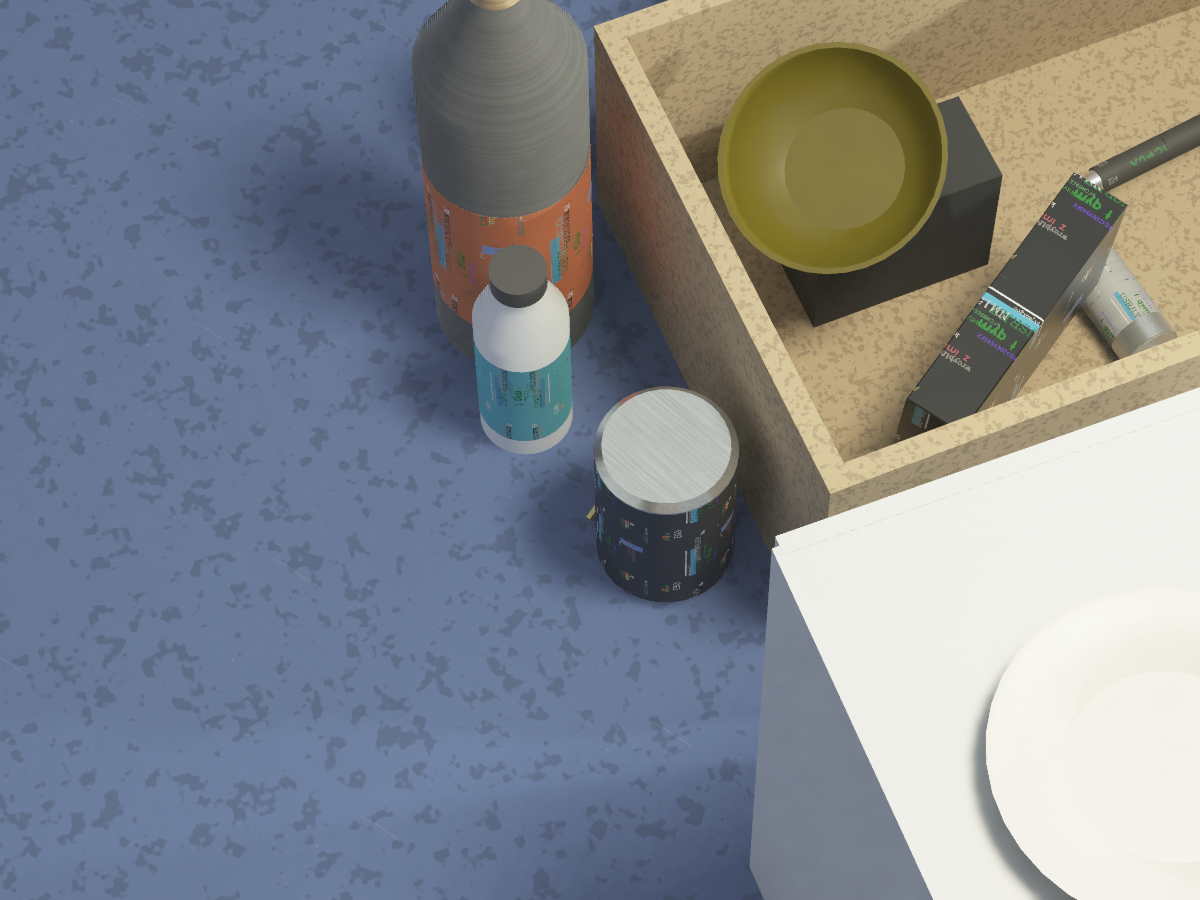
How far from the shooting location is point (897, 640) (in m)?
1.449

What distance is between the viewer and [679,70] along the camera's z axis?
1.871m

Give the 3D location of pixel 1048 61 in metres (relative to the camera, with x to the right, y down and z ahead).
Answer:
(0.258, -0.224, 2.015)

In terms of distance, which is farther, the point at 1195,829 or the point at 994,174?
the point at 994,174

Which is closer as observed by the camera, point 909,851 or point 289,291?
point 909,851

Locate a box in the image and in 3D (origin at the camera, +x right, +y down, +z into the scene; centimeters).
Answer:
(1019, 311), at (21.5, -7.1, 179.6)

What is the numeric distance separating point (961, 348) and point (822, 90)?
0.551ft

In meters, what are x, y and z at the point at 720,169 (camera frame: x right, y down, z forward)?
(0.063, -0.147, 1.839)

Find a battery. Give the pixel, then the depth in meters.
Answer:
(1126,311), 1.897 meters

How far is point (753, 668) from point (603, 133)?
30.3 cm

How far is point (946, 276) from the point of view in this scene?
76.45 inches

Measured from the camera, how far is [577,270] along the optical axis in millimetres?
1870

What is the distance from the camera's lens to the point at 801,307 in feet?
6.359

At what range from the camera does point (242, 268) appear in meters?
1.958

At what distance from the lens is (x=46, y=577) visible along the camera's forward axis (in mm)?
1867

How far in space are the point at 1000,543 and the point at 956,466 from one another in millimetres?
256

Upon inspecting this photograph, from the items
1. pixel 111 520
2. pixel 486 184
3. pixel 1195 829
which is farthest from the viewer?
pixel 111 520

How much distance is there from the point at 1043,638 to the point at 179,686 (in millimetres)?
571

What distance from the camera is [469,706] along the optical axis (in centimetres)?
182.8
